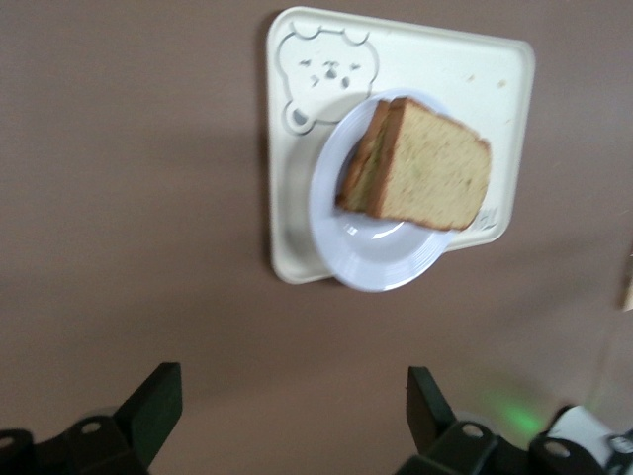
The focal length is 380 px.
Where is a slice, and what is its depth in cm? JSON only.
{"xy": [431, 175], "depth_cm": 38.2}
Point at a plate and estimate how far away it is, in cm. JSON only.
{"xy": [372, 254], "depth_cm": 45.8}
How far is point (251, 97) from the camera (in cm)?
35.2
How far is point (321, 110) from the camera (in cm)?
38.9
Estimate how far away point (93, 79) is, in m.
0.29
